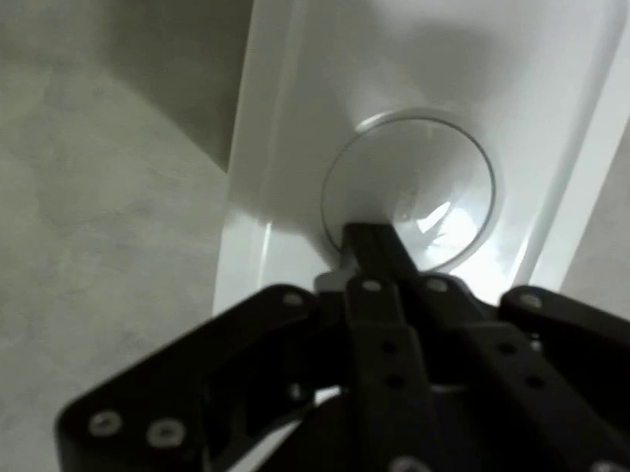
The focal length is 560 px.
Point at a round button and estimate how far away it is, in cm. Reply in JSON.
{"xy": [410, 179], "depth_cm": 16.4}
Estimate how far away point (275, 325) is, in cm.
11.1
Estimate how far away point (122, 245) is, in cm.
35.1
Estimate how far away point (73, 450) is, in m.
0.079
